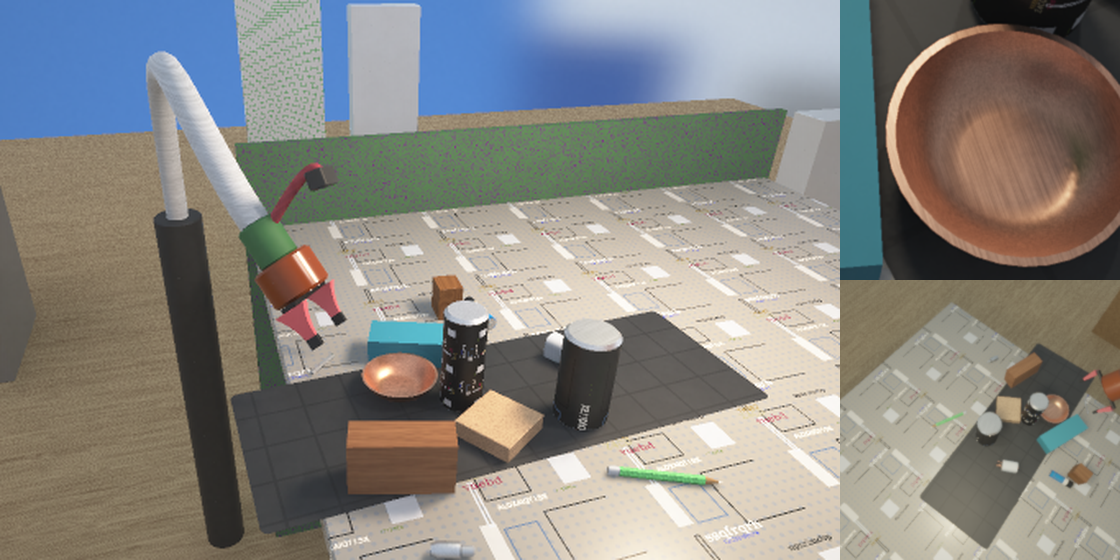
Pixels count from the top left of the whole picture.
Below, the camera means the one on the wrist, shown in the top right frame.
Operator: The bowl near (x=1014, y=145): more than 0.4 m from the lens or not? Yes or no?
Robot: No
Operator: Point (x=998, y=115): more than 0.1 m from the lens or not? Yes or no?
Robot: Yes
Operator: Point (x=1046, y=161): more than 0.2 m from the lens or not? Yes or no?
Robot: Yes
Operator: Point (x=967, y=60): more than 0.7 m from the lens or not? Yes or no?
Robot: No
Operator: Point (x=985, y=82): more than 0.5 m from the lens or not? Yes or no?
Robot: No
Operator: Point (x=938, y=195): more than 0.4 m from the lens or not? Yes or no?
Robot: No
